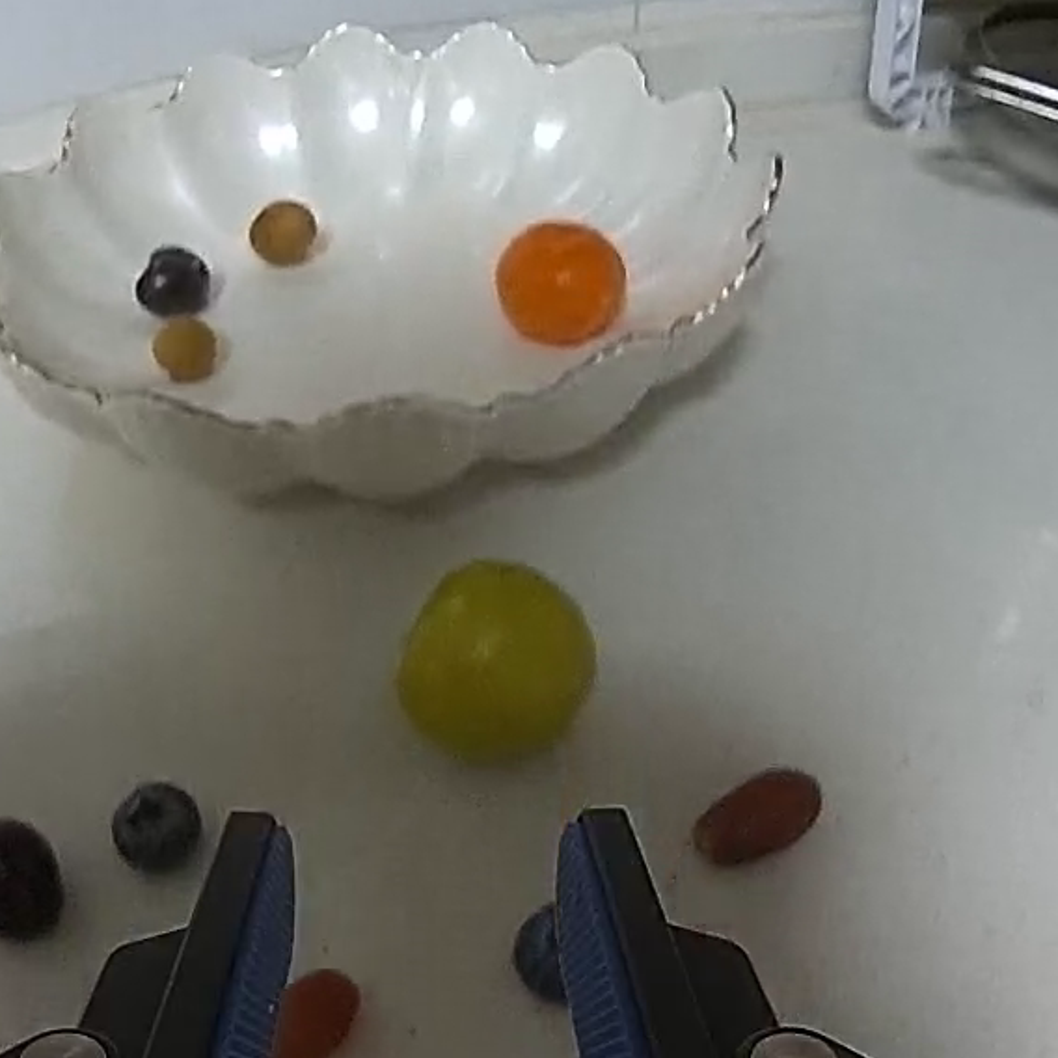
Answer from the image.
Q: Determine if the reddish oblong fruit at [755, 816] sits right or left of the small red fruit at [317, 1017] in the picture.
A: right
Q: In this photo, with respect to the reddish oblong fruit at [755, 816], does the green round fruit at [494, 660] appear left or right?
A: left
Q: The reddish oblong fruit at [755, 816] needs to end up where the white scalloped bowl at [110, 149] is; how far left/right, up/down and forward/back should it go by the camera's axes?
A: left: 8.2 in; up: 8.9 in; forward: 7.7 in
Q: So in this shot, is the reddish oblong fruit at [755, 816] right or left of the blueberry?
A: right
